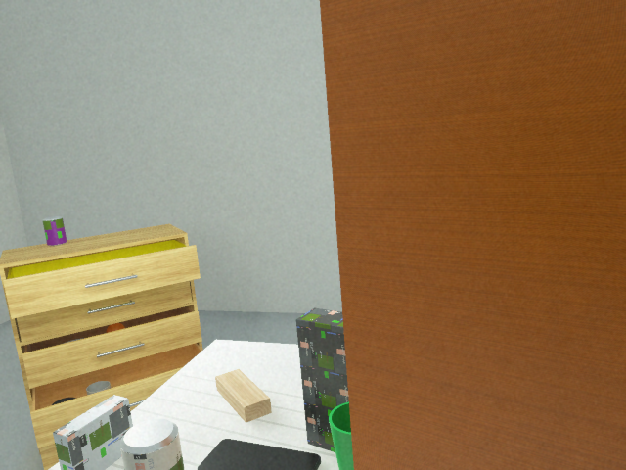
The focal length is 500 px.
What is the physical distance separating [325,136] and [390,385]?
2.54m

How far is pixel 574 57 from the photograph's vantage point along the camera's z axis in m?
0.29

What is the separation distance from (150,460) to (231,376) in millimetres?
353

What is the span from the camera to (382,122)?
1.199 ft

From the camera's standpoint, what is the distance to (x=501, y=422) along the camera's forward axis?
1.185 ft

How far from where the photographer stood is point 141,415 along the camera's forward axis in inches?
29.73

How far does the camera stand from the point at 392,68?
352 millimetres

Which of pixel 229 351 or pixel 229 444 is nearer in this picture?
pixel 229 444

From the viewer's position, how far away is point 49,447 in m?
1.73

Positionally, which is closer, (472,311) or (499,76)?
(499,76)

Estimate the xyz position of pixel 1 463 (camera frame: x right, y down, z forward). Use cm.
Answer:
(-116.8, 85.6, 187.4)

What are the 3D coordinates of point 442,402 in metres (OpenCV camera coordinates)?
(0.100, 0.130, 0.387)

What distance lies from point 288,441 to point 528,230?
18.57 inches

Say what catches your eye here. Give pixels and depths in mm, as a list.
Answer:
- block (243, 395): 741 mm
- box (94, 436): 620 mm

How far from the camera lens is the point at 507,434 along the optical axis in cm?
36.1

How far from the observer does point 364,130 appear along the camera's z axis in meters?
0.38

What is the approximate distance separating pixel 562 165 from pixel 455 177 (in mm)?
67

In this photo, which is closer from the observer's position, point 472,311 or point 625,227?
point 625,227
